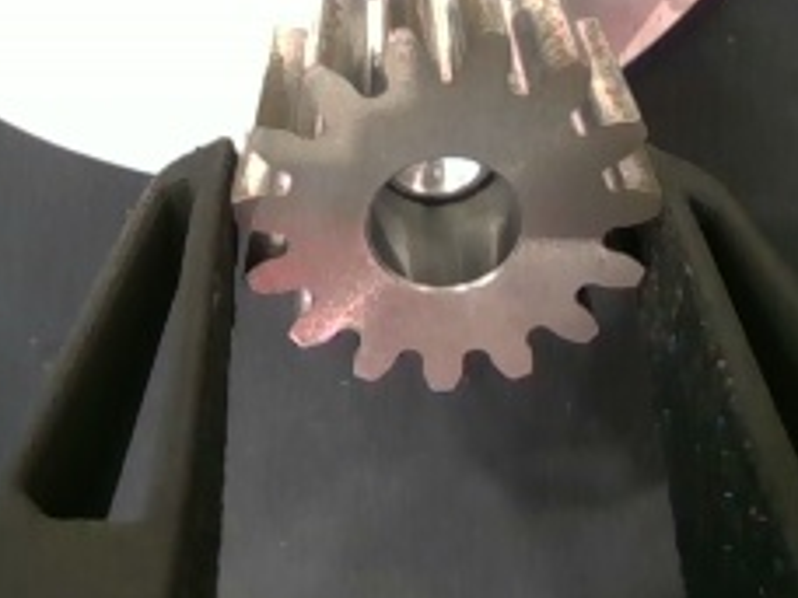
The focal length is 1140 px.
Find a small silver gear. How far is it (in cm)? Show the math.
Pixel: (481, 243)
Opposite edges: (256, 120), (650, 219)
Span in pixels = √((650 - 256)² + (219 - 120)²) = 406 px
Actual span ≈ 4.0 cm
Depth = focal length · actual span / span in pixels = 1140 · 4.0 / 406 = 11.2 cm
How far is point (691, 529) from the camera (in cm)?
10.0
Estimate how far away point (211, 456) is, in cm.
9.0
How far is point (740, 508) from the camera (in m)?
0.088
